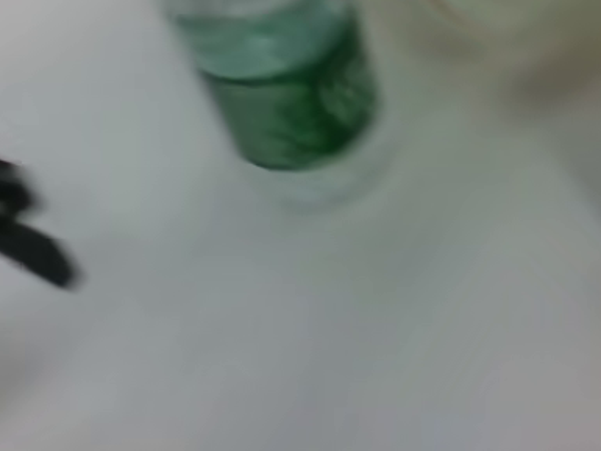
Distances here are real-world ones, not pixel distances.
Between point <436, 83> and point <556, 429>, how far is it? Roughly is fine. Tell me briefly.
The distance is about 6 inches.
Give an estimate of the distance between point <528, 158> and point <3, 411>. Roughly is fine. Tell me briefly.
approx 8 inches
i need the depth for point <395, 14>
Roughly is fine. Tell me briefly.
The camera is 16 inches from point <395, 14>.
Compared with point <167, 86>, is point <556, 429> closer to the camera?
yes
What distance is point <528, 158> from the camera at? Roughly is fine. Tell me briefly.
Estimated at 14 inches.
